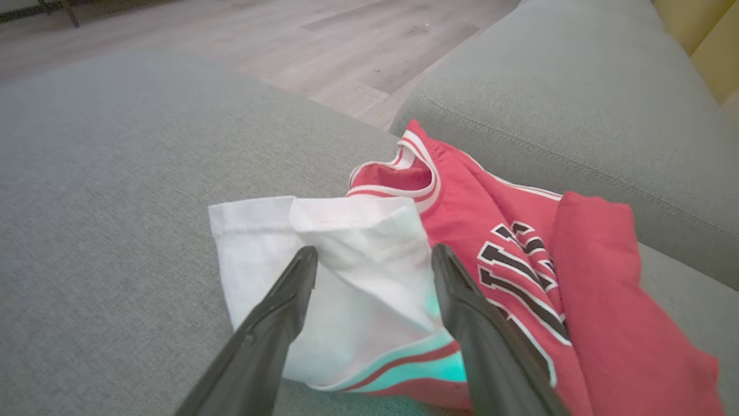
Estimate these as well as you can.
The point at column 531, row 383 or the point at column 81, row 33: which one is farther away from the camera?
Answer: point at column 81, row 33
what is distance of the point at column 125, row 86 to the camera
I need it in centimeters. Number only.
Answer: 29.5
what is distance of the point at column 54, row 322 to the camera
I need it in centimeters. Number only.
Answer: 13.8
